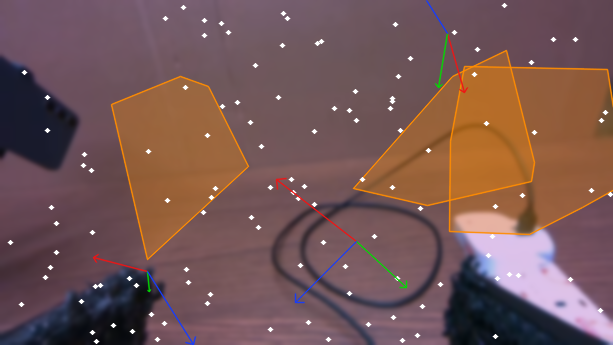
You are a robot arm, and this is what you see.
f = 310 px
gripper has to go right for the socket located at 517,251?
Yes.
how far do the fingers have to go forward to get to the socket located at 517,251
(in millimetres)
153 mm.
